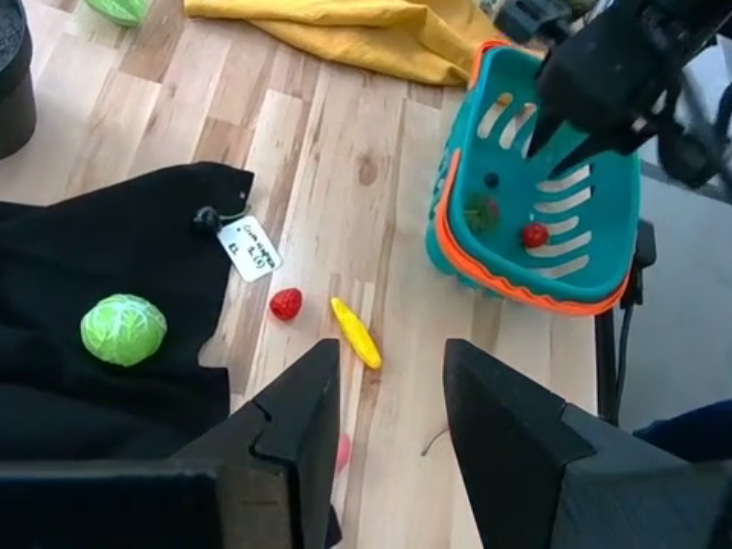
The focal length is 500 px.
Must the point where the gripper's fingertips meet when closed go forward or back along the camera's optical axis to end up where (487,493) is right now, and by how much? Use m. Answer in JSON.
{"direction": "back", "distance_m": 0.027}

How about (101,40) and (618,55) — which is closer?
(618,55)

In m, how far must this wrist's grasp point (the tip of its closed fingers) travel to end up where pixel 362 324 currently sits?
0.296

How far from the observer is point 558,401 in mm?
76

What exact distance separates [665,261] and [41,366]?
1913 millimetres

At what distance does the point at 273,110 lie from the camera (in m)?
0.461

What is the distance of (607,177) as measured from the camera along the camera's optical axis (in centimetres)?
45.9

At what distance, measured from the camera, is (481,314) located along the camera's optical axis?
0.455 m

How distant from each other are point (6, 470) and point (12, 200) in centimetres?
41.4

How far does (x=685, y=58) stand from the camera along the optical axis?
0.298 meters

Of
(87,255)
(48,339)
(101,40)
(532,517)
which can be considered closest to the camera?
(532,517)

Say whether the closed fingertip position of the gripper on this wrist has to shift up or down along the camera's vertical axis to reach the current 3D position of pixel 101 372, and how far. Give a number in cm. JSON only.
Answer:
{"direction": "down", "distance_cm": 4.6}

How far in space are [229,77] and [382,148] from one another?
0.158 m

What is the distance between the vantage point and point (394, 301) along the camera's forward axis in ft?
1.423

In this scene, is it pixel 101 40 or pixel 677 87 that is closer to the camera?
pixel 677 87

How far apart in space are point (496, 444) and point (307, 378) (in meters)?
0.032

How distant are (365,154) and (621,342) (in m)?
0.309

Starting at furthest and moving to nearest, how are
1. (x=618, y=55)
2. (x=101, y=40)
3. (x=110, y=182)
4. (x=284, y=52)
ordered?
1. (x=284, y=52)
2. (x=101, y=40)
3. (x=110, y=182)
4. (x=618, y=55)

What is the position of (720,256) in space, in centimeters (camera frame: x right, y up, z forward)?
(131.4, 6.4, 184.3)

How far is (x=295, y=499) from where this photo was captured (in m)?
0.058

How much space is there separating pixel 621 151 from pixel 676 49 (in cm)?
7.5

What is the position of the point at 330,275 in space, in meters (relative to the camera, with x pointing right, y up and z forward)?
(-0.031, -0.001, 0.423)

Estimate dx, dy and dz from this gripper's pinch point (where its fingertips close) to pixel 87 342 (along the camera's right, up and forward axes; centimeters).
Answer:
(-18.9, -2.4, 20.5)

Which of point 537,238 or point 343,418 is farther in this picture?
point 537,238

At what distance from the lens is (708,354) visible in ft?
5.455

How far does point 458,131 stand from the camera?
16.14 inches

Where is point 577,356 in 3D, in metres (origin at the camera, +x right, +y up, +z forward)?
(0.201, -0.078, 0.472)
